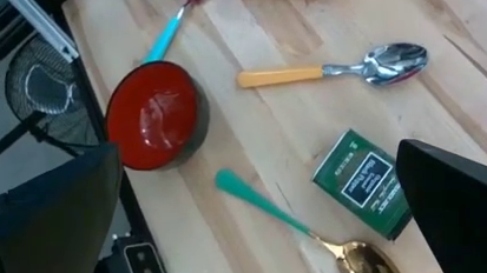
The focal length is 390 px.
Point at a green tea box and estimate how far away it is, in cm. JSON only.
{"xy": [367, 180], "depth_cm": 31.8}
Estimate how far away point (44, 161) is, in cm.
165.5
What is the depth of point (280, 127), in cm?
39.5
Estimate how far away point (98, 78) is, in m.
0.522
